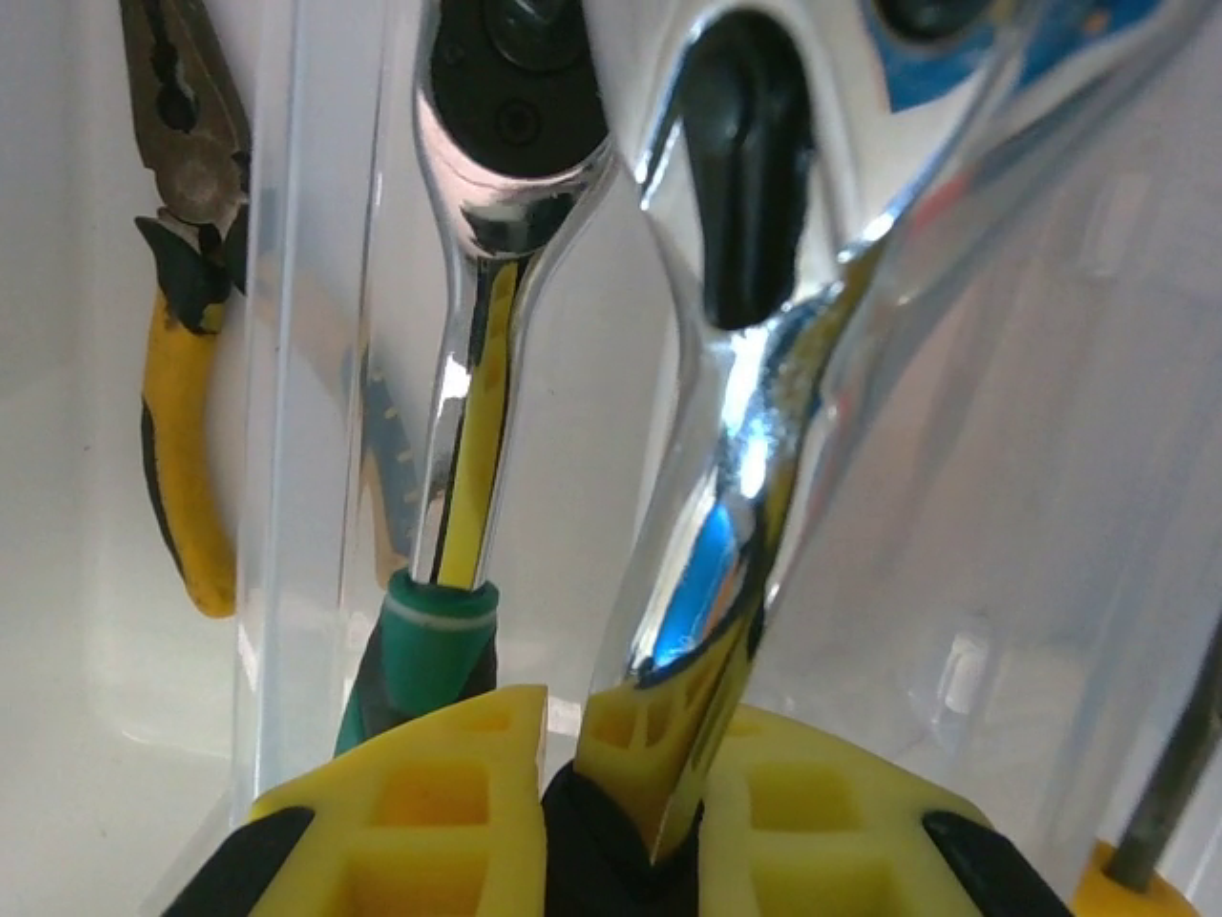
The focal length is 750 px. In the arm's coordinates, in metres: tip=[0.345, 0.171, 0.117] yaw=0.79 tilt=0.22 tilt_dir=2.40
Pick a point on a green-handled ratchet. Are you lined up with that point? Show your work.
Green-handled ratchet: at (464, 363)
Going straight down, the gripper lands at: (619, 500)
Error right in the image ≈ -0.020 m
Error up in the image ≈ 0.043 m
Image right, in the arm's axes = (cos(yaw), sin(yaw)) = (cos(0.79), sin(0.79)) = (0.704, 0.710)
Image up, in the arm's axes = (-sin(yaw), cos(yaw)) = (-0.710, 0.704)
Move = error right × image right + error up × image up = -0.020 × (0.704, 0.710) + 0.043 × (-0.710, 0.704) = (-0.045, 0.016) m
Target = tip + move = (0.345, 0.171) + (-0.045, 0.016) = (0.300, 0.187) m
Length of the move = √((-0.045)² + 0.016²) = 0.048 m
Lined up (within 0.02 m)? 0.048 ≥ 0.02, so no
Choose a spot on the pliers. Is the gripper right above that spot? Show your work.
Pliers: at (176, 411)
Going straight down, the gripper lands at: (619, 500)
Error right in the image ≈ -0.105 m
Error up in the image ≈ 0.022 m
Image right, in the arm's axes = (cos(yaw), sin(yaw)) = (cos(0.79), sin(0.79)) = (0.704, 0.710)
Image up, in the arm's axes = (-sin(yaw), cos(yaw)) = (-0.710, 0.704)
Move = error right × image right + error up × image up = -0.105 × (0.704, 0.710) + 0.022 × (-0.710, 0.704) = (-0.090, -0.059) m
Target = tip + move = (0.345, 0.171) + (-0.090, -0.059) = (0.255, 0.112) m
Length of the move = √((-0.090)² + (-0.059)²) = 0.108 m
Lined up (within 0.02 m)? 0.108 ≥ 0.02, so no
